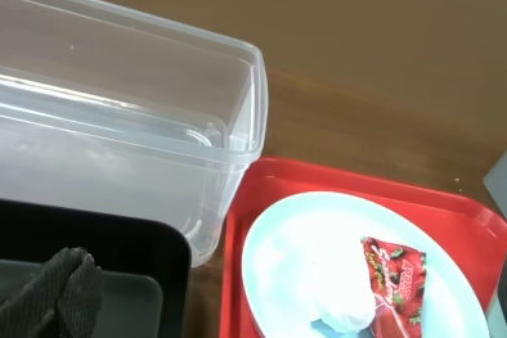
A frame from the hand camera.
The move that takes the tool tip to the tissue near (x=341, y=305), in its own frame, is 0.028 metres right, 0.169 metres down and 0.133 metres forward.
